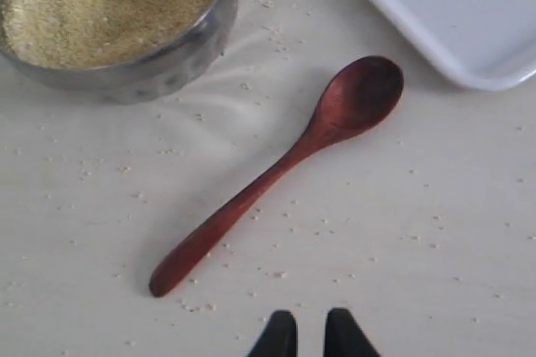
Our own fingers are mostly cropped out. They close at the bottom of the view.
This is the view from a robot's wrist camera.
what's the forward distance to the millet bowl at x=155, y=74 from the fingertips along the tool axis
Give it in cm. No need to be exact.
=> Approx. 15 cm.
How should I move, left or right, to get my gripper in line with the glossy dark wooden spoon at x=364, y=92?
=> Right.
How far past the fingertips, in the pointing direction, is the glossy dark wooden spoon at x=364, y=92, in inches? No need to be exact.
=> Approx. 7 in.
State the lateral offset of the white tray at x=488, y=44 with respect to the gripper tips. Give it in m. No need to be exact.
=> 0.11 m right.
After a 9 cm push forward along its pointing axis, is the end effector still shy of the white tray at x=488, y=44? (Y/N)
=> Y.
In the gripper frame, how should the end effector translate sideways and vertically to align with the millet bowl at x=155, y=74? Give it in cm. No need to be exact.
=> 8 cm left and 5 cm up.
